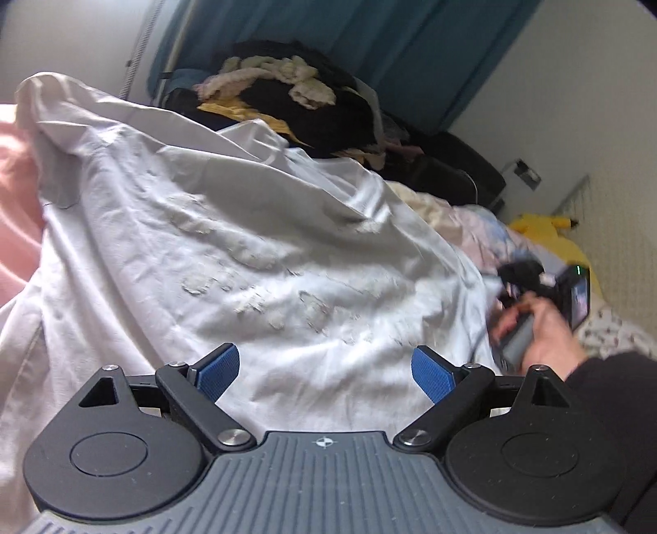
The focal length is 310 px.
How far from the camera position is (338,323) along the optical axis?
0.825 ft

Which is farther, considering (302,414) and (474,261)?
(474,261)

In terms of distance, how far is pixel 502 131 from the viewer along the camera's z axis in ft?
4.722

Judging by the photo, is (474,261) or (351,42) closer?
(474,261)

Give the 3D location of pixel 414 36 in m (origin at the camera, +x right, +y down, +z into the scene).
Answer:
(0.461, -1.230, 1.182)

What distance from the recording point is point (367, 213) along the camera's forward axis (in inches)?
14.44

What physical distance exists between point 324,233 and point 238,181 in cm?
10.3

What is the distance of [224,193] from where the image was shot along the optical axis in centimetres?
27.4

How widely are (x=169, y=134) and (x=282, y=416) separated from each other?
285 millimetres

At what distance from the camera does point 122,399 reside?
0.067m

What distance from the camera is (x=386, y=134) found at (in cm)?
146.9

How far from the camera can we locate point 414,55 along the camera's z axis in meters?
1.283

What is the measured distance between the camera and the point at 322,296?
262mm

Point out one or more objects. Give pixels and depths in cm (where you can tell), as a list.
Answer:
- black sleeve [616, 404]
- teal curtain [411, 54]: 127.1 cm
- pink cloth [17, 214]

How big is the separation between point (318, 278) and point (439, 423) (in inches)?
8.63

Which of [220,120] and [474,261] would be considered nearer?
[474,261]

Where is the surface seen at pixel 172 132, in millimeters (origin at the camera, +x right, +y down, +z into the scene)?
(-160, -150, 269)

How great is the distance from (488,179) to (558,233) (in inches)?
24.62
